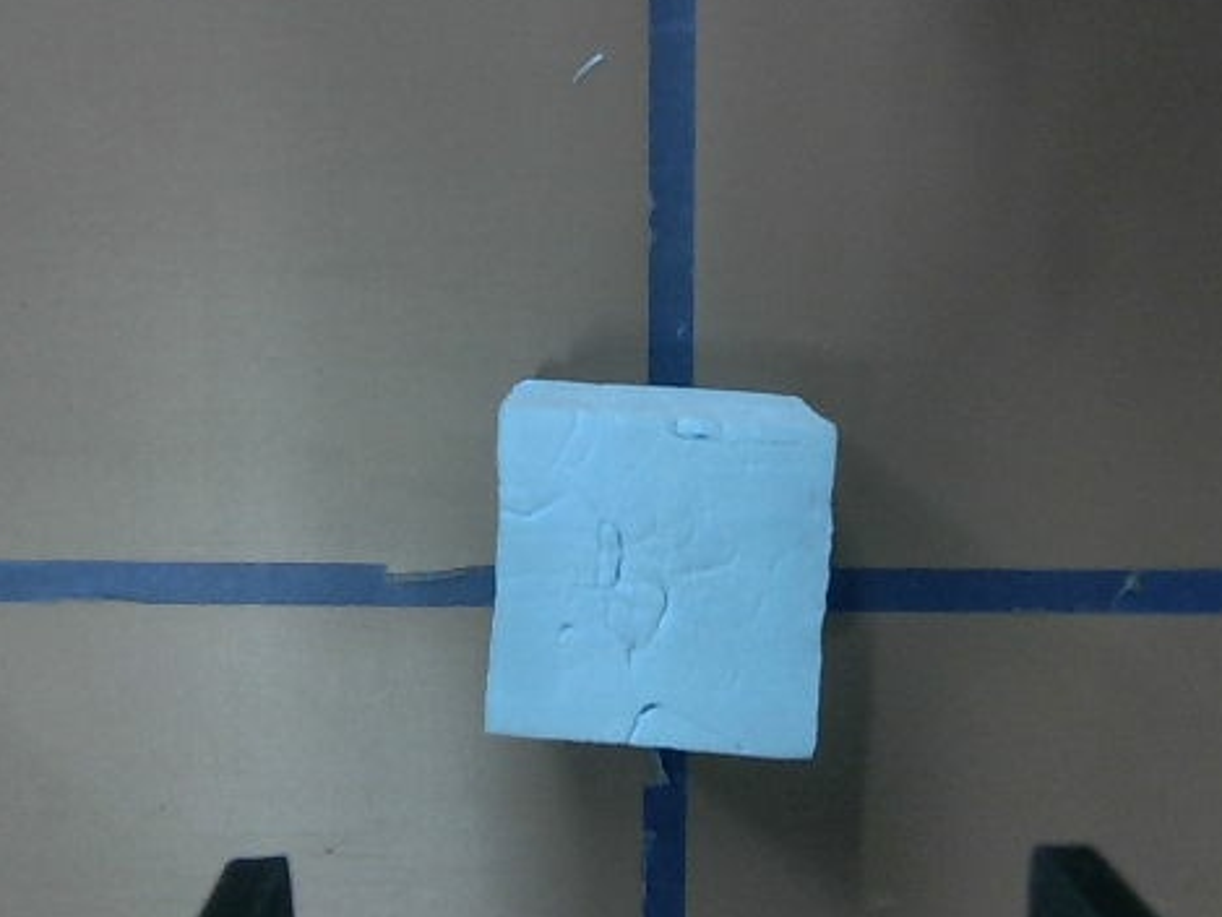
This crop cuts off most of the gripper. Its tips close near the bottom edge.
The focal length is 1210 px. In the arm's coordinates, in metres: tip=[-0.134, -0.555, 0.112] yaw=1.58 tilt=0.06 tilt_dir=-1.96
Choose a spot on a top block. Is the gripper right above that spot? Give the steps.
Top block: at (665, 511)
Where the gripper would land: (647, 743)
Offset right in the image ≈ 0.003 m
Offset up in the image ≈ 0.041 m
Image right, in the arm's axes = (cos(yaw), sin(yaw)) = (cos(1.58), sin(1.58)) = (-0.009, 1.000)
Image up, in the arm's axes = (-sin(yaw), cos(yaw)) = (-1.000, -0.009)
Move = offset right * image right + offset up * image up = 0.003 * (-0.009, 1.000) + 0.041 * (-1.000, -0.009) = (-0.041, 0.003) m
Goal = tip + move = (-0.134, -0.555) + (-0.041, 0.003) = (-0.175, -0.552) m
Distance to move = sqrt((-0.041)^2 + 0.003^2) = 0.041 m
Lined up (within 0.02 m)? 0.041 >= 0.02, so no
